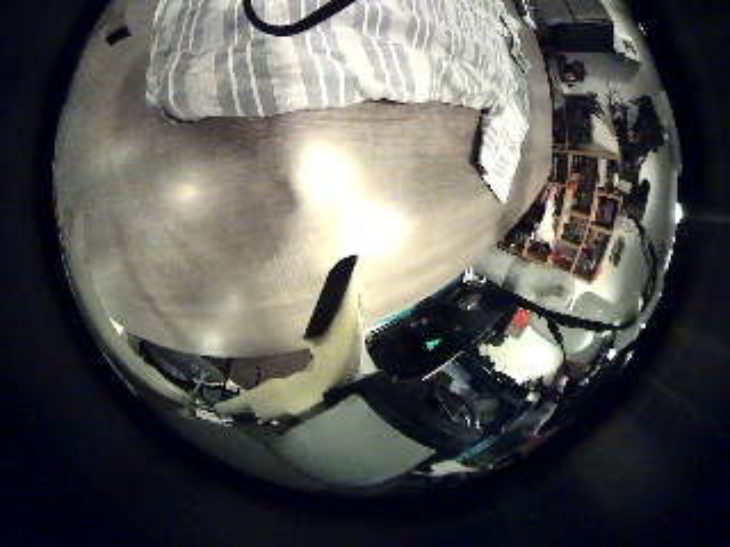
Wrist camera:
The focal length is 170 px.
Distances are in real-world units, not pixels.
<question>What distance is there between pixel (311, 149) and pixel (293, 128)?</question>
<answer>Straight line: 23mm.</answer>
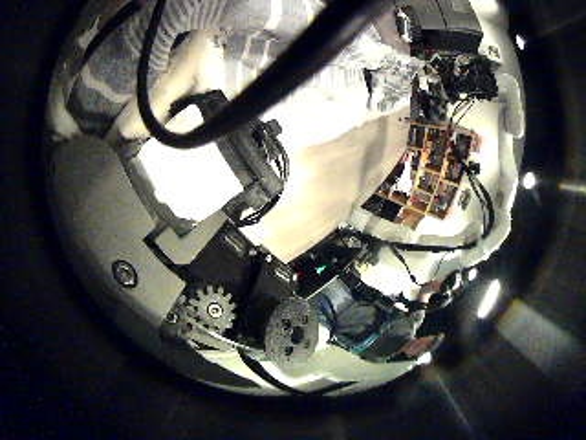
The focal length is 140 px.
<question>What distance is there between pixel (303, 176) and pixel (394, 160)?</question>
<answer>Straight line: 626mm.</answer>
